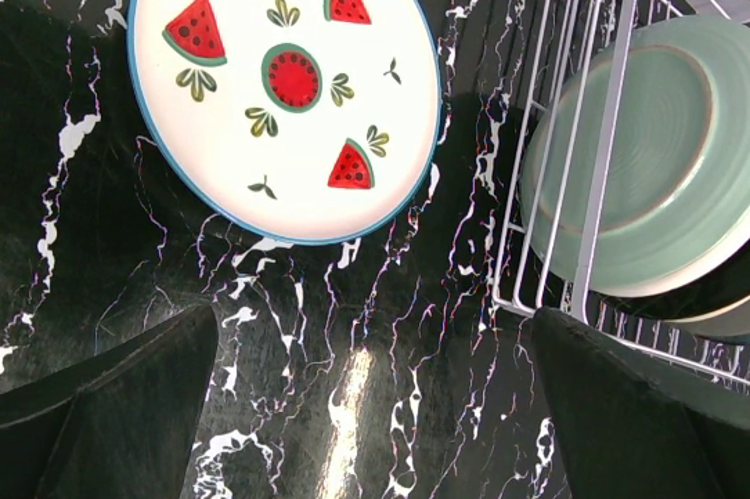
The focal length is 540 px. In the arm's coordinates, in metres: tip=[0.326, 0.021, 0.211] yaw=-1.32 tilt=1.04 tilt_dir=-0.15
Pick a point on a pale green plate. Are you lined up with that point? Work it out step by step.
Pale green plate: pixel (710, 122)
Where the gripper would land, going straight down: (191, 296)
Error right in the image: about 0.246 m
Error up in the image: about 0.105 m
Image right, in the arm's axes = (cos(yaw), sin(yaw)) = (cos(-1.32), sin(-1.32)) = (0.248, -0.969)
Image up, in the arm's axes = (-sin(yaw), cos(yaw)) = (0.969, 0.248)
Move = error right * image right + error up * image up = 0.246 * (0.248, -0.969) + 0.105 * (0.969, 0.248) = (0.163, -0.212) m
New position = tip + move = (0.326, 0.021) + (0.163, -0.212) = (0.489, -0.191) m
Distance to move = sqrt(0.163^2 + (-0.212)^2) = 0.267 m
Lined up (within 0.02 m)? 0.267 >= 0.02, so no
